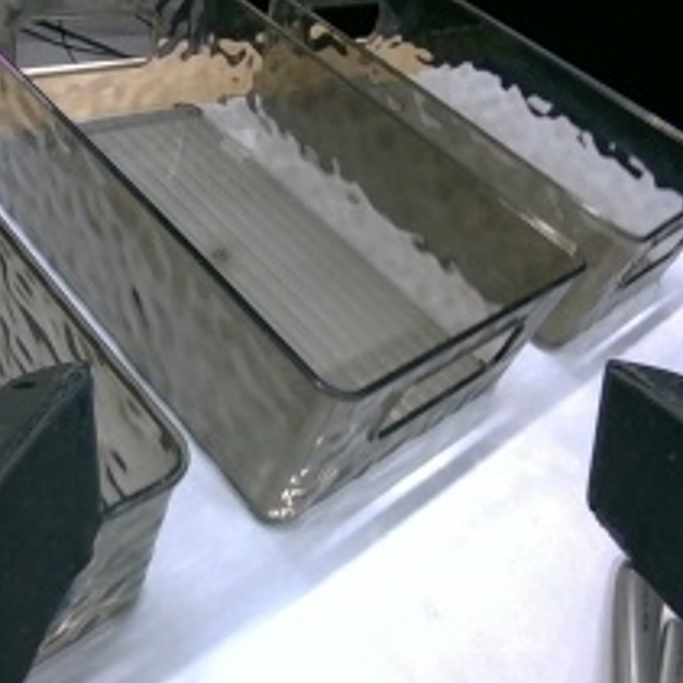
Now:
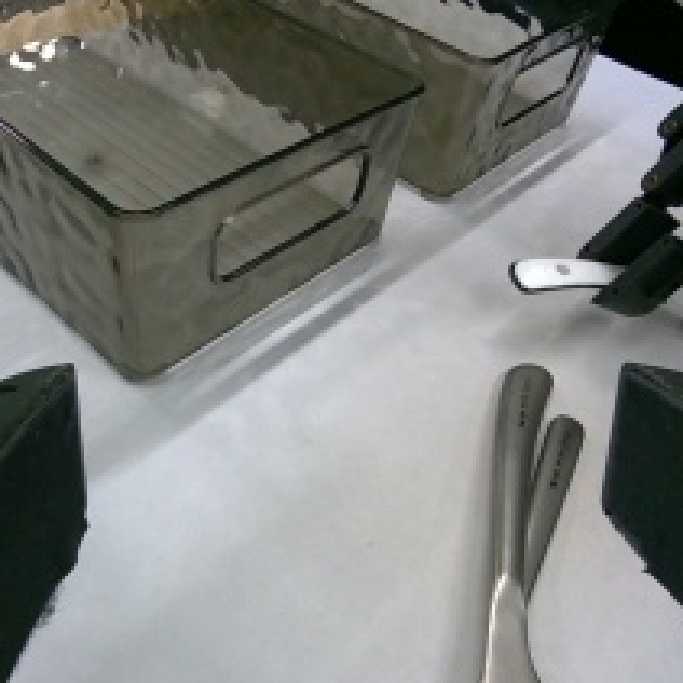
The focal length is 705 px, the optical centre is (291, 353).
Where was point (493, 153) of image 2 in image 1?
[605, 310]
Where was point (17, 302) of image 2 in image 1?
hidden
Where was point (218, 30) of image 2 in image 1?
[364, 146]
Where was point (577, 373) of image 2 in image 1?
out of view
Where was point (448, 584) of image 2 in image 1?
out of view
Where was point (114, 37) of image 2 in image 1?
[241, 116]
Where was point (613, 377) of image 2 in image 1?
out of view
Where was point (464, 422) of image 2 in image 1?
[583, 612]
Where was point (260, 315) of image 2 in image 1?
[385, 460]
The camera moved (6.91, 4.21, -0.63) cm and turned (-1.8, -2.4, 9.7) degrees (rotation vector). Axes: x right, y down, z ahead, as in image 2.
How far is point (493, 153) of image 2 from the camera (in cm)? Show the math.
Same point in image 1: (605, 310)
Lens distortion: small
Corrected for the turn = (605, 310) rotated by (1.8, 2.4, -9.7) degrees = (628, 231)
Disparity in x = 628 - 493 = 135 px
Pixels from centre = 628 - 291 = 337 px
Depth = (focal length * move right - pixels from centre * move ahead) / disparity = (705 * 6.91 - 337 * (-0.63)) / 135 = (4871.55 - (-212.31)) / 135 = 5083.86 / 135 = 37.7 cm
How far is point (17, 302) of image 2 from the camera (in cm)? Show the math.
Same point in image 1: hidden, so can't triangulate
Depth by eye ≈ 28.0 cm
